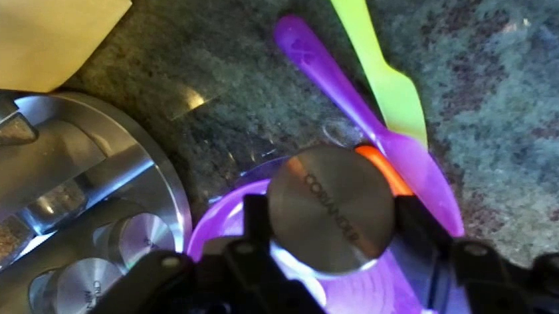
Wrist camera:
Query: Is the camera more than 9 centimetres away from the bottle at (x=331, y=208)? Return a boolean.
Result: true
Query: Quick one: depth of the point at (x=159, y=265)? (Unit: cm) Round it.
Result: 11 centimetres from the camera.
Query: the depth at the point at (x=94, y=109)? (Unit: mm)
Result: Close to 326 millimetres.
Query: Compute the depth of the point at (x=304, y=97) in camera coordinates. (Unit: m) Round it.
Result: 0.31 metres or so.
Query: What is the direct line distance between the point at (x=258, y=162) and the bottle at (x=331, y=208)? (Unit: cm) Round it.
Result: 18 centimetres or so.
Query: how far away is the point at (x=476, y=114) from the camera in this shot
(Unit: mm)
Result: About 288 millimetres.
